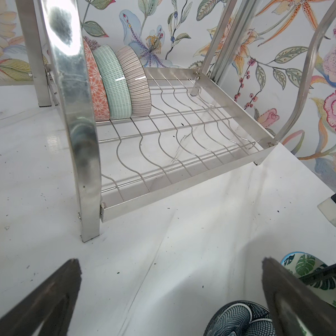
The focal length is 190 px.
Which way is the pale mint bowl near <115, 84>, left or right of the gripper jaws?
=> The answer is left.
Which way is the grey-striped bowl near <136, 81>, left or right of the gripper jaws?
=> The answer is left.
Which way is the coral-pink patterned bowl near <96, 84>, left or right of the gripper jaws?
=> The answer is left.
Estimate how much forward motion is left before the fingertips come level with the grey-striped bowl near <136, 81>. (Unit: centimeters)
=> Still 25.7 cm.
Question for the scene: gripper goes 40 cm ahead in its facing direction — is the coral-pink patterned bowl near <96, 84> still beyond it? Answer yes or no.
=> No.
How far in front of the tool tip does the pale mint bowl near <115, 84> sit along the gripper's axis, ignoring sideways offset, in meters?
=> The pale mint bowl near <115, 84>: 0.236 m.
